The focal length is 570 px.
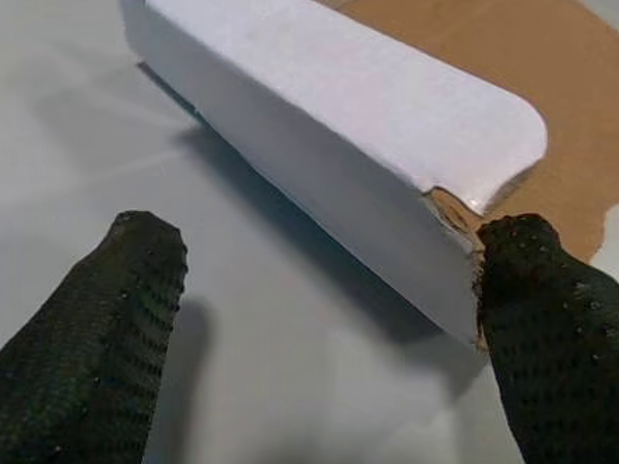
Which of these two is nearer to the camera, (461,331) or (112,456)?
(112,456)

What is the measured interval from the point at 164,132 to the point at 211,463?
3.82 inches

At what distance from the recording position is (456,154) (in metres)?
0.107

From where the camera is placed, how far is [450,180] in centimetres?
10.3

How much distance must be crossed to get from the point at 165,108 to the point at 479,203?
0.110 m

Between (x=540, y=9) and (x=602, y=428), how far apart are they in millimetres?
184

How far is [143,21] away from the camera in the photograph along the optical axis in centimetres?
16.2

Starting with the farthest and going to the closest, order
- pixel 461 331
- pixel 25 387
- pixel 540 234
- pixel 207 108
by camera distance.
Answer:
pixel 207 108
pixel 461 331
pixel 540 234
pixel 25 387

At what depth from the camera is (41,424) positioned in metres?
0.057

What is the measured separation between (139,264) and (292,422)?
0.053 meters

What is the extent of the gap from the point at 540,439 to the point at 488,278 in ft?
0.080

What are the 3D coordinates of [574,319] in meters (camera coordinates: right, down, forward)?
(0.032, 0.011, 0.070)

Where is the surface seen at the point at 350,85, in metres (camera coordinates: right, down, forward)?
(0.009, -0.032, 0.122)

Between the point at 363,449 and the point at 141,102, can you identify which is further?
the point at 141,102

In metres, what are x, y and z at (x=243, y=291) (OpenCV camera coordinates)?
(-0.015, 0.014, 0.132)

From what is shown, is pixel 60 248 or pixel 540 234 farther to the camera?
pixel 60 248

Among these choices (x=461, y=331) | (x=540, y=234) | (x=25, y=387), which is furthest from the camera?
(x=461, y=331)

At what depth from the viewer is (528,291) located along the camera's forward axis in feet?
0.265

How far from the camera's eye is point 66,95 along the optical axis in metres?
0.172

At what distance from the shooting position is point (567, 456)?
0.072 meters

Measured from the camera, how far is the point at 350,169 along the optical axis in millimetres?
116

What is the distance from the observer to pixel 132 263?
77 mm

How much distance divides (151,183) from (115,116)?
0.031 m
